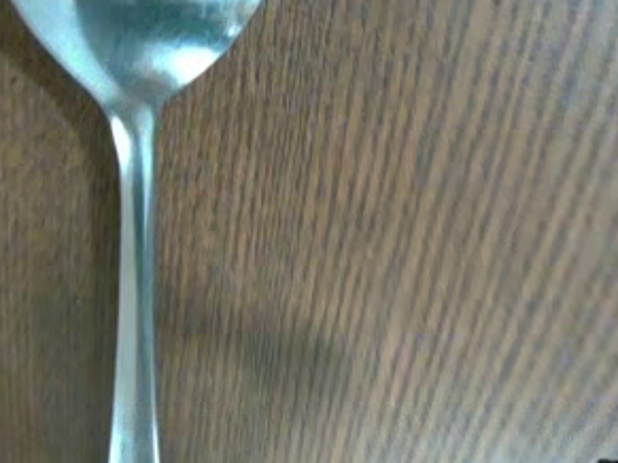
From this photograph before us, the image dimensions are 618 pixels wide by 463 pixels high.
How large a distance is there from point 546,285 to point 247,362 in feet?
0.192

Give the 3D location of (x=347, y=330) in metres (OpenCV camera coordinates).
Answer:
(0.007, 0.019, 0.132)

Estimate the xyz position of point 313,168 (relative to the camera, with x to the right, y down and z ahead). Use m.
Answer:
(0.001, -0.011, 0.119)

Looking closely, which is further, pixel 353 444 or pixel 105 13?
pixel 353 444

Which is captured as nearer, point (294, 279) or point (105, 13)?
point (105, 13)

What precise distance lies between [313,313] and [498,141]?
0.045 meters

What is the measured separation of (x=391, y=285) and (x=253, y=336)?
28mm

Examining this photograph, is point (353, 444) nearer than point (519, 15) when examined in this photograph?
No

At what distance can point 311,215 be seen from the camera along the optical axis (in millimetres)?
122

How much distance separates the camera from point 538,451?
146mm

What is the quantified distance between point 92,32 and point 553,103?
2.92 inches

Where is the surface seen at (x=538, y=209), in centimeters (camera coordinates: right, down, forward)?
(4.0, -0.4, 12.3)

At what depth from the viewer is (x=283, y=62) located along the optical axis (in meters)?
0.111

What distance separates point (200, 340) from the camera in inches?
5.20

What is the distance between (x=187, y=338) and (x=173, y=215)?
0.026 metres

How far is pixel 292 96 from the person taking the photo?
113 millimetres

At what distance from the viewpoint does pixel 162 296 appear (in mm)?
128

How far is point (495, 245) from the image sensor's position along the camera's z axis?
4.96 inches

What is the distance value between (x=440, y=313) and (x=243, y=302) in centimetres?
3.7

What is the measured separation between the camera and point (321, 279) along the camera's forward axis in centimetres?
12.7

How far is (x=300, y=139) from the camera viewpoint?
0.116 metres
